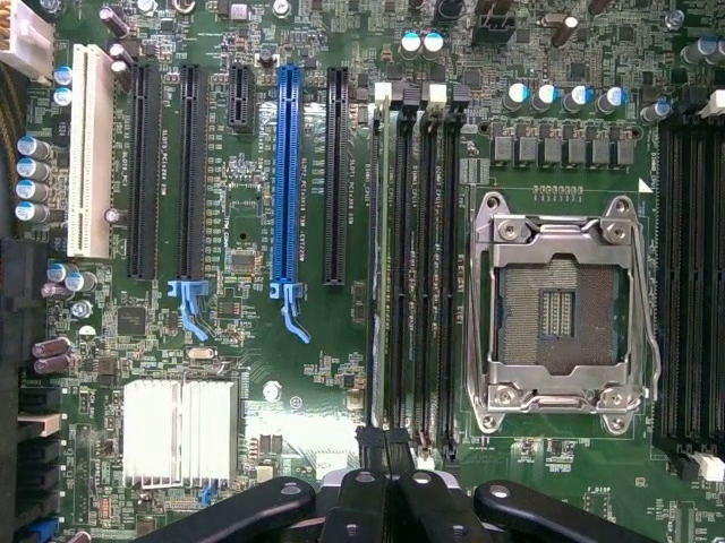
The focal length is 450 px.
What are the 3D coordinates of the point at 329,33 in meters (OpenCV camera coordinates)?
(-0.014, -0.107, 0.194)

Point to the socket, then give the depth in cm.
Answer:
[557, 311], 19.0 cm

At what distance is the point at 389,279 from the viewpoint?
0.19 metres

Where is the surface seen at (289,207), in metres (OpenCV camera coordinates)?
(-0.030, -0.029, 0.185)

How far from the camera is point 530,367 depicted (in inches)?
7.36

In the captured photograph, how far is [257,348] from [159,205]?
7.5 cm

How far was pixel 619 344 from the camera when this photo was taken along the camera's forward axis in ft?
0.63

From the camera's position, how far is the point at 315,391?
192 mm

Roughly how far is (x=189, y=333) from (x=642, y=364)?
0.641ft

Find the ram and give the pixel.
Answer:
(382, 260)

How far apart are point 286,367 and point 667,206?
0.18m

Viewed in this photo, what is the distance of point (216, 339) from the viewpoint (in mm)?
192

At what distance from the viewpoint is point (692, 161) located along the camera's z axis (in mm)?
190

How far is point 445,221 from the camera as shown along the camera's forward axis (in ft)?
0.63

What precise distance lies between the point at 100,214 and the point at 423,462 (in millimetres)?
168

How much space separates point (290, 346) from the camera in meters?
0.19
